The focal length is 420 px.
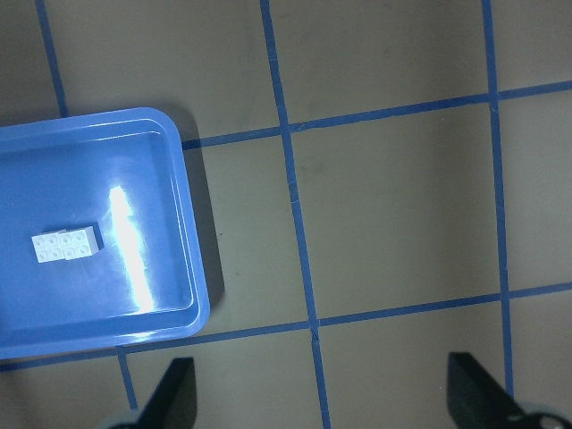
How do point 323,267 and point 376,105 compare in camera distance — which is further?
point 323,267

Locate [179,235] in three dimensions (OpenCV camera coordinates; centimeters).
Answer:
(-13.0, 2.5, 49.6)

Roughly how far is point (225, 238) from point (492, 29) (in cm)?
38.2

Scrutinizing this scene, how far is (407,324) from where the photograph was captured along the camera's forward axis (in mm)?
519

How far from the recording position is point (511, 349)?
52.5 centimetres

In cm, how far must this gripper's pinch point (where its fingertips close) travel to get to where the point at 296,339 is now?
37.5

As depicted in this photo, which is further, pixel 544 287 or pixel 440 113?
pixel 544 287

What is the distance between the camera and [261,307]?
0.514 m

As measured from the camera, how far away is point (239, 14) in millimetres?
452

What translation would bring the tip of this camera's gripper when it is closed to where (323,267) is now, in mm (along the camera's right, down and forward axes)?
(32, 7, 345)

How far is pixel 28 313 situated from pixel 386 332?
447 mm

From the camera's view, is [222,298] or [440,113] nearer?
[440,113]

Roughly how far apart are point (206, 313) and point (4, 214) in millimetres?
269

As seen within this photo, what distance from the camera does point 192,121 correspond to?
18.63 inches

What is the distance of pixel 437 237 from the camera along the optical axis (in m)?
0.499

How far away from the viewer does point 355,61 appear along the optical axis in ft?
1.512

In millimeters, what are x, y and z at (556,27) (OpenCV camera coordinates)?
(296, -207, 454)

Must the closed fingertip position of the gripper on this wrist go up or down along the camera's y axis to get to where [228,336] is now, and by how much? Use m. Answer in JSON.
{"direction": "down", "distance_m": 0.095}

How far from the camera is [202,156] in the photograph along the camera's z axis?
480 millimetres

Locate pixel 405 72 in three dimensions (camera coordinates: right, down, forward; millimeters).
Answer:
(131, -158, 463)

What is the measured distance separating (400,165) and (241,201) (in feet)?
0.624

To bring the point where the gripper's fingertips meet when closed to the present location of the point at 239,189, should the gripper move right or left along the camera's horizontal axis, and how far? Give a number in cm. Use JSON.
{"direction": "left", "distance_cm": 6.8}

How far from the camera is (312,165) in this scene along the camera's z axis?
0.482m

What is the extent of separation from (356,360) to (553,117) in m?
0.371

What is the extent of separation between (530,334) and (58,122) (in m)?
0.610
